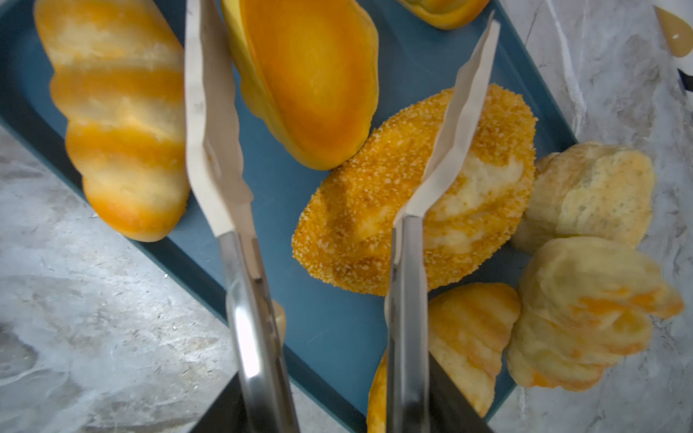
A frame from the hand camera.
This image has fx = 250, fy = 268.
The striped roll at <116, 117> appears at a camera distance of 10.8 cm.
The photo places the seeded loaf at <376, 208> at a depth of 12.4 cm.
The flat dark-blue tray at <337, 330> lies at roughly 18.0 cm from the camera.
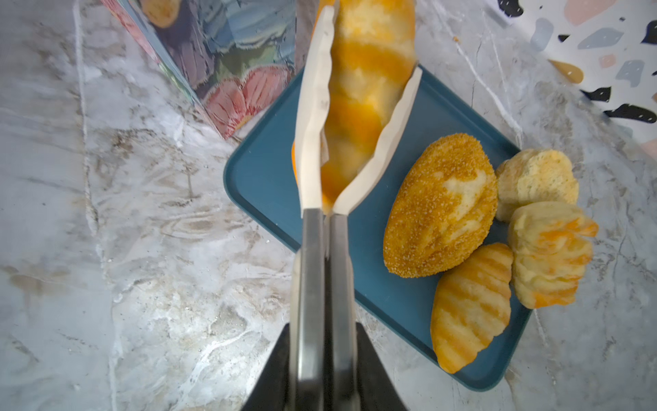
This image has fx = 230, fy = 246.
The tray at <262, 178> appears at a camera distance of 25.9 cm.
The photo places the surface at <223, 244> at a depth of 24.8 cm.
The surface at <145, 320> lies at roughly 22.9 cm from the camera.
